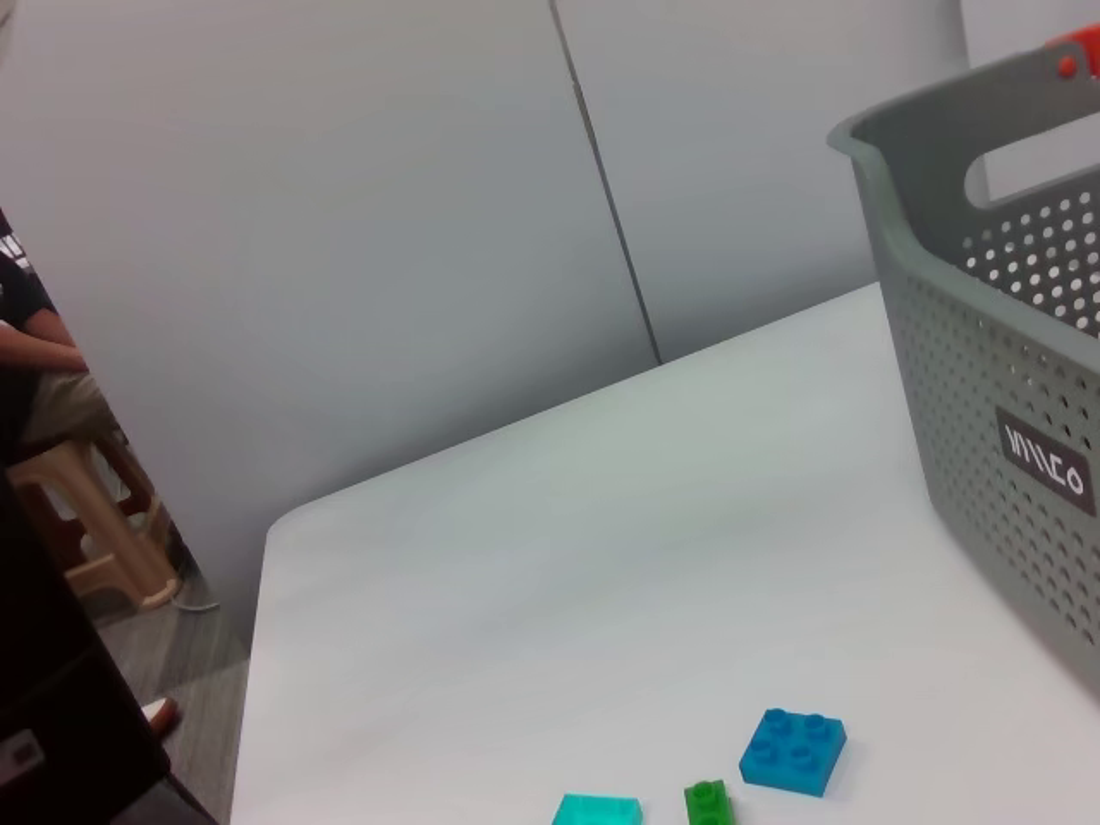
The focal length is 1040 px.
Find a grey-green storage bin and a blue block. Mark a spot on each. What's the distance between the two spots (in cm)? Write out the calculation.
Grey-green storage bin: at (949, 270), depth ≈ 37.3 cm
Blue block: at (793, 755), depth ≈ 39.6 cm
Offset across the image ≈ 18.7 cm
Depth offset = 39.6 − 37.3 = 2.3 cm
Straight-line distance = √(offset across the image² + depth offset²) = √(18.7² + 2.3²) = 18.8 cm
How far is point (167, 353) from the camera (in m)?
0.738
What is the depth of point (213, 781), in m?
1.516
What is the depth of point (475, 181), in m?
0.755
